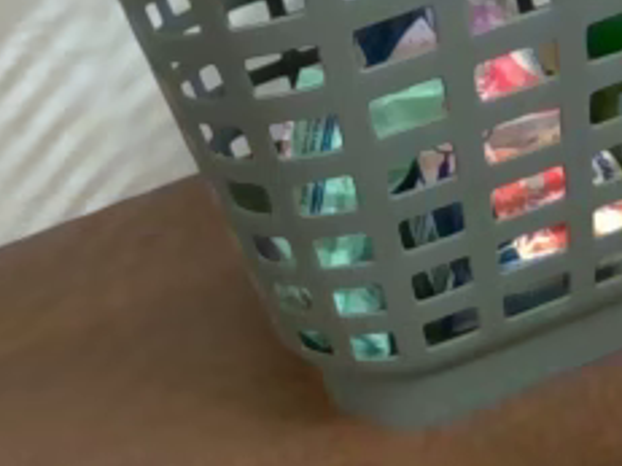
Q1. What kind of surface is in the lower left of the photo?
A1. A plain brown surface

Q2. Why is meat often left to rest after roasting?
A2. Resting lets the juices settle back into the meat so that it stays moist when cut.

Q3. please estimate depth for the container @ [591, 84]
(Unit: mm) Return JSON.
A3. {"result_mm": 284}

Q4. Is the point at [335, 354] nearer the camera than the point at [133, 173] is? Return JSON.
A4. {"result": true}

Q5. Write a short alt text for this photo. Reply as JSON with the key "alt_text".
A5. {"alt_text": "A grey-green plastic basket with rectangular holes, filled with colourful items, on a brown surface"}

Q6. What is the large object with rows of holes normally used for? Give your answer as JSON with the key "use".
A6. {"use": "holding and carrying items"}

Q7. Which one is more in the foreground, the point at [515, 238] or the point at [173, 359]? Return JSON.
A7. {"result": "point at [515, 238]"}

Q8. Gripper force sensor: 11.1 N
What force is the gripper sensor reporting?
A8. The gripper sensor is reporting a force of 11.1 N.

